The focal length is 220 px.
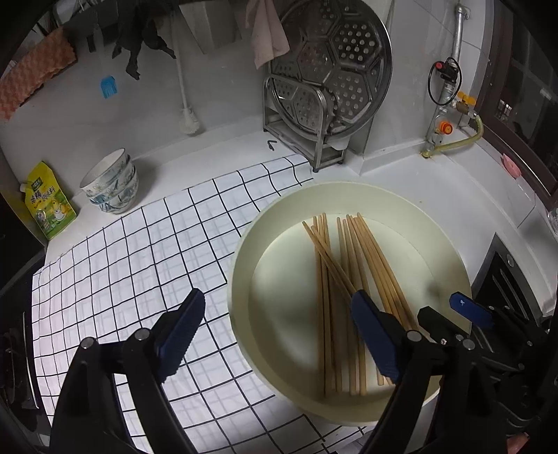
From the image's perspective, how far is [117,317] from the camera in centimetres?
22.9

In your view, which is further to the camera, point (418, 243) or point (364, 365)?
point (418, 243)

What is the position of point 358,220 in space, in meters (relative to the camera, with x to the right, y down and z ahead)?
(0.120, -0.021, 0.303)

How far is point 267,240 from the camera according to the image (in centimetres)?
27.0

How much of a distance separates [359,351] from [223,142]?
51.0cm

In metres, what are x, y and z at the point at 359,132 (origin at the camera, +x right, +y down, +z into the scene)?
(0.161, -0.202, 0.369)

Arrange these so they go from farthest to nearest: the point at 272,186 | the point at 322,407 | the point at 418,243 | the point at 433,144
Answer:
the point at 433,144, the point at 272,186, the point at 418,243, the point at 322,407

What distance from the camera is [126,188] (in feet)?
1.02

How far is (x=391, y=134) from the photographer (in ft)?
1.28

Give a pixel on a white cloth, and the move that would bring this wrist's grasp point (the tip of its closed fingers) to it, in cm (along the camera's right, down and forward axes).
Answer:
[140, 265], offset (-21.6, 1.5, 15.1)

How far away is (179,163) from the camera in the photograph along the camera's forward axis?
0.44m

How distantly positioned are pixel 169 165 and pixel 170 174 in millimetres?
38

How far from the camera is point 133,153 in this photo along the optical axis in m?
0.38

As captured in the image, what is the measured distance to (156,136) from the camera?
0.39 m

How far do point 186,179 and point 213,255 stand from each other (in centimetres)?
20.2

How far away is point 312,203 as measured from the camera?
289 mm

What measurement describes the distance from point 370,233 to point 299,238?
0.343 ft

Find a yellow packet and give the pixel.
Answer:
[49,201]

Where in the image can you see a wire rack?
[300, 136]

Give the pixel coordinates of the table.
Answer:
[436, 182]

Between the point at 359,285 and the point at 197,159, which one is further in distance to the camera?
the point at 197,159

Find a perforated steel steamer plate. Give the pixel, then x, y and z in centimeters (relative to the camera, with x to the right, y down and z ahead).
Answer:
(331, 66), at (8.8, -27.6, 26.6)
